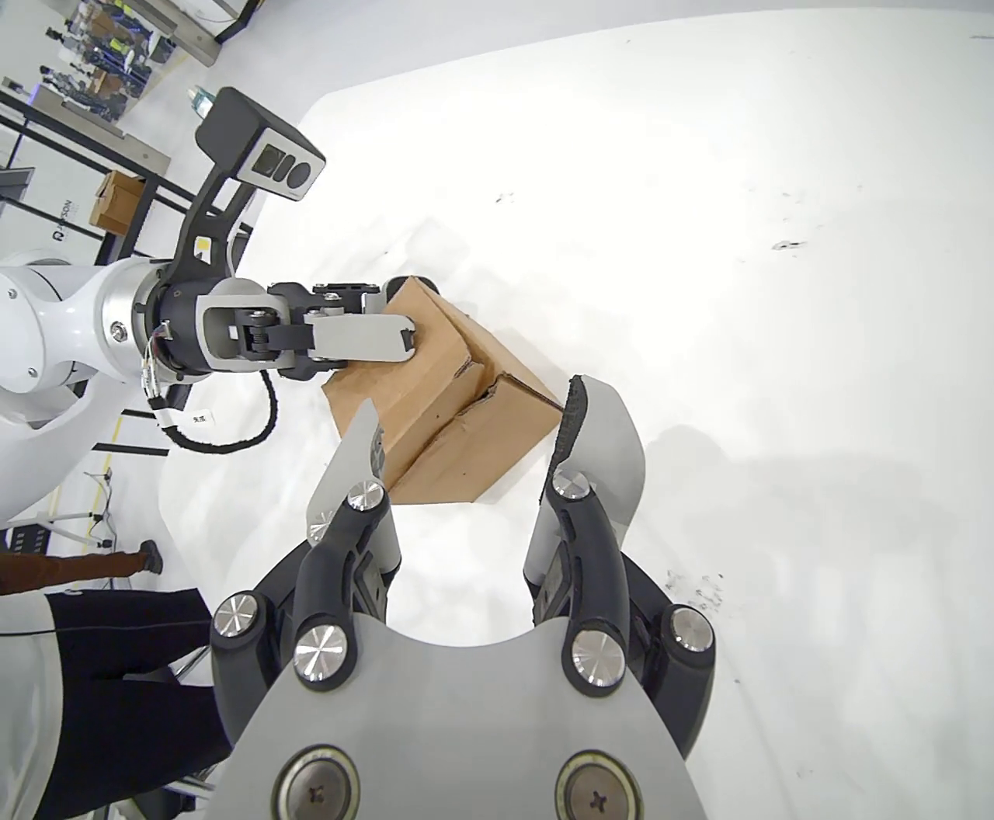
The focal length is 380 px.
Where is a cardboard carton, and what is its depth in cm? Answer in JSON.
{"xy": [115, 206], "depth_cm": 90.8}
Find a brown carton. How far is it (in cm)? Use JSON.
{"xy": [460, 411], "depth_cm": 16.8}
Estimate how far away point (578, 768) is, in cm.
4.7
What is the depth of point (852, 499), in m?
0.139
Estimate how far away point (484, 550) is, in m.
0.225
